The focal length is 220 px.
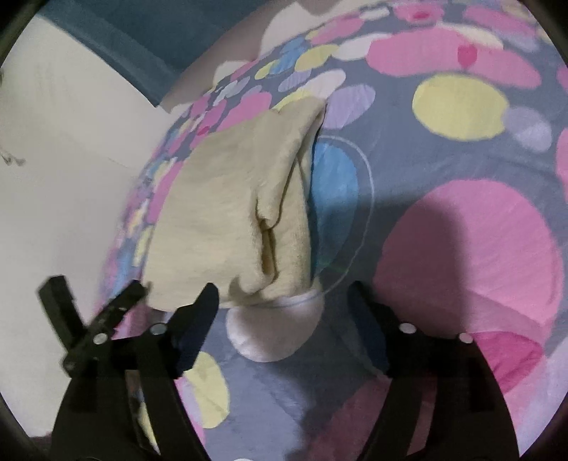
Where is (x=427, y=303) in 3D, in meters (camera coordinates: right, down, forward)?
(0.069, 0.035, 0.084)

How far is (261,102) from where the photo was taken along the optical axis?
348 mm

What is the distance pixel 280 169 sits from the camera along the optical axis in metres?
0.146

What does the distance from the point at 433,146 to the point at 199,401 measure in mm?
267

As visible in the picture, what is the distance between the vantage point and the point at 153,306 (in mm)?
204

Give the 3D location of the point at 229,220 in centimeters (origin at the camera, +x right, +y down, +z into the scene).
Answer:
(-4.3, -0.7, 17.0)

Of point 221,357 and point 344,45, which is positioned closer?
point 221,357

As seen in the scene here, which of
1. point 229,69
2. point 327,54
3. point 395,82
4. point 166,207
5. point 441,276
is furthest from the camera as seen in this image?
point 229,69

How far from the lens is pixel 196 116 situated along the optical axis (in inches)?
24.98

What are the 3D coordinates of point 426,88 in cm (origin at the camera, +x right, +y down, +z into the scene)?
(13.5, -13.4, 14.3)

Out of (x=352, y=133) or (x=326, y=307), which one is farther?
(x=352, y=133)

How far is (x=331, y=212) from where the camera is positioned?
0.149 metres

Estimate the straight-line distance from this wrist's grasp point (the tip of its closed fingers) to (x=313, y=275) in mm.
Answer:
20

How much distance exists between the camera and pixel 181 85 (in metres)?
0.651

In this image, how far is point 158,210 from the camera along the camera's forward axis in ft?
1.435

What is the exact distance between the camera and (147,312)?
0.838 ft

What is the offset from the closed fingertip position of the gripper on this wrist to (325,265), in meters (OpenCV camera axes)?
(0.024, -0.014, 0.004)

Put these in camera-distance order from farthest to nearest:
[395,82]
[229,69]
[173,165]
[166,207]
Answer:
[229,69] > [173,165] > [166,207] > [395,82]

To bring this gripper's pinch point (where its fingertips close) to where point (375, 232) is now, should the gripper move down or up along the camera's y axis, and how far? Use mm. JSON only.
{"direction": "up", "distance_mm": 34}

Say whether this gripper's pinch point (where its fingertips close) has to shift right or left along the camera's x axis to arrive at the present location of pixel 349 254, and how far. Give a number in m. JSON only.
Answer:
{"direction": "right", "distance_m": 0.038}

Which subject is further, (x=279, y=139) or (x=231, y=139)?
(x=231, y=139)

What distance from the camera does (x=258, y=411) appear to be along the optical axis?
10.1cm

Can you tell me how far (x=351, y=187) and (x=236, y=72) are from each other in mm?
702

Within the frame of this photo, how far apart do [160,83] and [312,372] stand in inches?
34.26

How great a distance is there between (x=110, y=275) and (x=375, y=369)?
0.872 metres

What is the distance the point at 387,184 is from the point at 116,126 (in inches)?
46.90

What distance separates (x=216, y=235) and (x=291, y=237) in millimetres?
77
